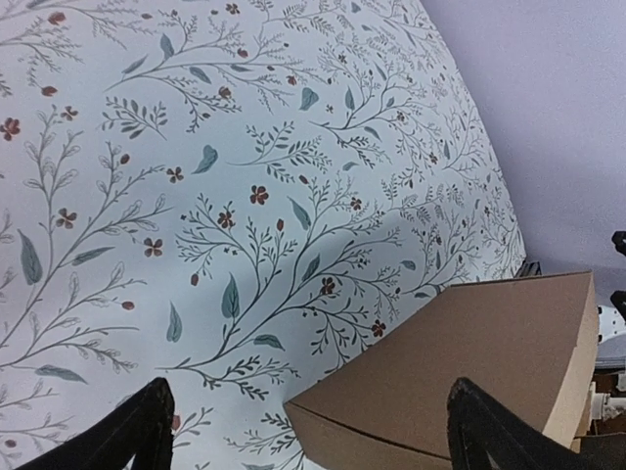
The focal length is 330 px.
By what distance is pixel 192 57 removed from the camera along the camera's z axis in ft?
0.810

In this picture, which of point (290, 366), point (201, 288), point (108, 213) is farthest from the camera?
point (290, 366)

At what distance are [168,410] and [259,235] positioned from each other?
173mm

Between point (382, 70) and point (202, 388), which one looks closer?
point (202, 388)

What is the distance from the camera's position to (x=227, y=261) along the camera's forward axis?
23.5 cm

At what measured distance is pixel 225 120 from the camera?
0.839 feet

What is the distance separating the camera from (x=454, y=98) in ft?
1.733

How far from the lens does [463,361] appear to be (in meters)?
0.212

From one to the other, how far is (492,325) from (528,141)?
1.723 ft

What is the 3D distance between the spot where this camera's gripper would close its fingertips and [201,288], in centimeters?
14.8

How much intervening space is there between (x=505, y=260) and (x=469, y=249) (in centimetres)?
14.4

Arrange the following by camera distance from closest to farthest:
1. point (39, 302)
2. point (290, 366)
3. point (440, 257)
point (39, 302) < point (290, 366) < point (440, 257)

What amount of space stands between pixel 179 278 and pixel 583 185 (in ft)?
2.376

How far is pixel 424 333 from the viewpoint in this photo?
28.4cm

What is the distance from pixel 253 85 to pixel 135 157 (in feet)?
0.419

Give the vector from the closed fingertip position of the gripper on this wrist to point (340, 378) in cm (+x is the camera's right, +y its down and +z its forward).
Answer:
(2.5, 6.8, 16.0)

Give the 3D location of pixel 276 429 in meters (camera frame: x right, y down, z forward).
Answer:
(-0.026, 0.154, 0.227)

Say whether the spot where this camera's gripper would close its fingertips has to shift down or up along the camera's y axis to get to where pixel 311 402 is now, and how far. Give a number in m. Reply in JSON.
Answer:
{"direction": "down", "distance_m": 0.076}

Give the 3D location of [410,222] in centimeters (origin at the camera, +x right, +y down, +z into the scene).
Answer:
(11.5, -0.8, 36.8)

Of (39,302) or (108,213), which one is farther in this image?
(108,213)

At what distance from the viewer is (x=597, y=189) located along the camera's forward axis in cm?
49.6

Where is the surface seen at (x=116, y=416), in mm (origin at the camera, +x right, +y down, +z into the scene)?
(-49, 47, 66)

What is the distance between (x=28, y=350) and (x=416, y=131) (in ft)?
1.516

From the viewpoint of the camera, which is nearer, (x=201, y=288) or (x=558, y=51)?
(x=201, y=288)

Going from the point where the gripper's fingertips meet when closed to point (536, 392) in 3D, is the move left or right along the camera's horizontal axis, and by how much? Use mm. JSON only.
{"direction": "right", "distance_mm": 130}

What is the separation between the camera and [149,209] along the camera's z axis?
0.208m

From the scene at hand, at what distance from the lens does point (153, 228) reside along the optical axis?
0.680ft
